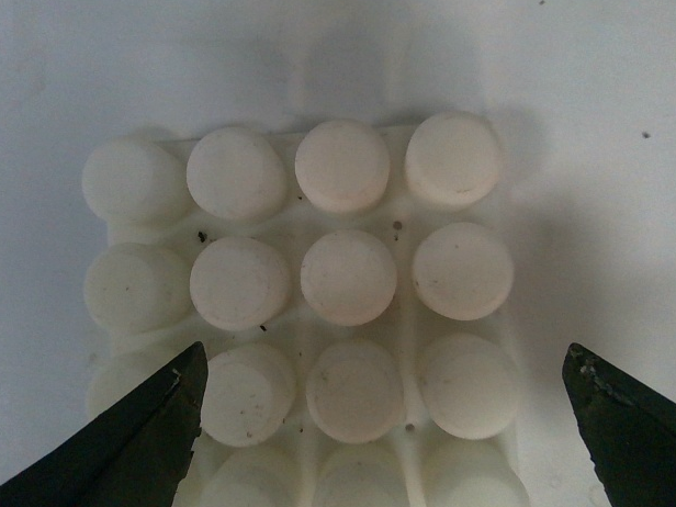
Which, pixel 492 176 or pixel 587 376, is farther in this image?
pixel 492 176

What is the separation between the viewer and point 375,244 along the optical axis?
0.397 feet

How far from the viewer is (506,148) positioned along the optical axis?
0.473 feet

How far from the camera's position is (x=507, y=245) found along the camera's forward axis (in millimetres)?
140

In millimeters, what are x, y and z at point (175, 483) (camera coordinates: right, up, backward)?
(-32, -46, -86)

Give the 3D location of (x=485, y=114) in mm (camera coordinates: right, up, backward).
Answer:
(50, 47, -146)

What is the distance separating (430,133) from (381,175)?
1.8 centimetres

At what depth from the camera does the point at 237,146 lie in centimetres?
12.6

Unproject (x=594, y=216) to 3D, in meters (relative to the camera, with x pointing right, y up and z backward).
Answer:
(0.082, 0.012, -0.139)

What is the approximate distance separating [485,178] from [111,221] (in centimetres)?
11.2

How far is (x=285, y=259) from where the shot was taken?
132 mm

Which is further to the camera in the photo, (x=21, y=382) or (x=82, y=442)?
(x=21, y=382)

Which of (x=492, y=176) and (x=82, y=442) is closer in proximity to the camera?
(x=82, y=442)

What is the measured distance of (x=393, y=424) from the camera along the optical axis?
4.53 inches

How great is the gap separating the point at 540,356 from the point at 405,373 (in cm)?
4.4

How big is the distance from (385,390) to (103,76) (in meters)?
0.15

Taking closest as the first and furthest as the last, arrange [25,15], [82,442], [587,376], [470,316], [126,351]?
[82,442]
[587,376]
[470,316]
[126,351]
[25,15]

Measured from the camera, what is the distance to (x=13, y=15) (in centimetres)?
16.9

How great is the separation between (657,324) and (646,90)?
76mm

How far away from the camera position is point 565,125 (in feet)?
0.47

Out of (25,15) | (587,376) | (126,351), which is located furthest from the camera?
(25,15)

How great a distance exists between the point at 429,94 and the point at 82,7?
136mm

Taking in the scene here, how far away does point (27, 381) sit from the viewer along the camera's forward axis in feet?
0.50
